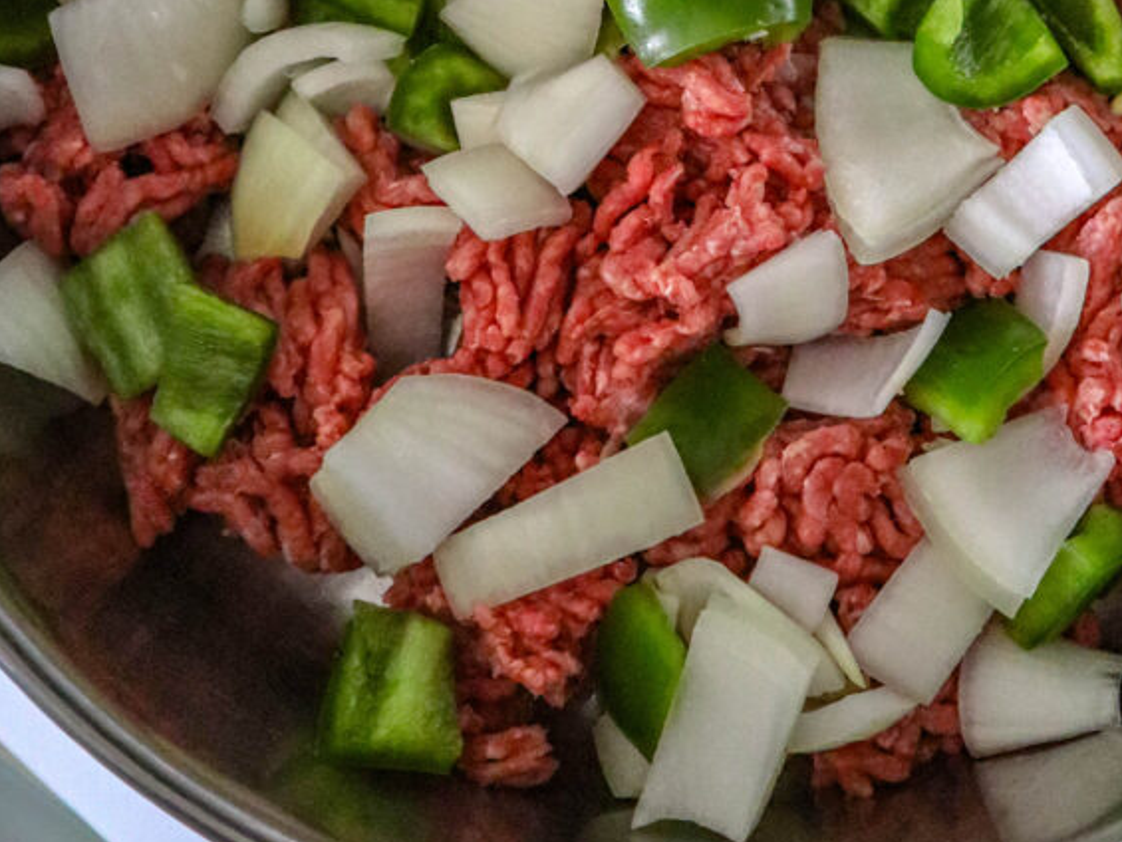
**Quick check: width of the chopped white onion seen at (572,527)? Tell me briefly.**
I'd put it at 1.4 centimeters.

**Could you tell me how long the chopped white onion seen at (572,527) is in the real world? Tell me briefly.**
About 4.0 centimeters.

